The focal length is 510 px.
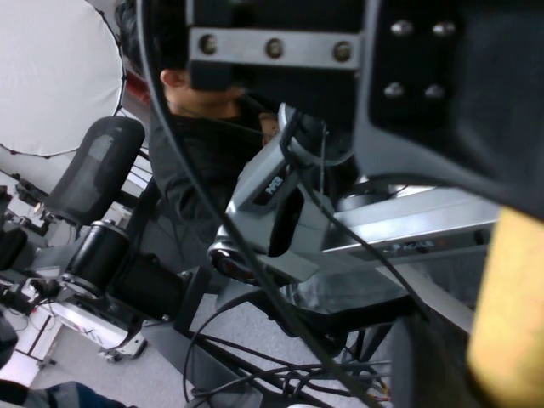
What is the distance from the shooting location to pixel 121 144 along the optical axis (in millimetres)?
1310
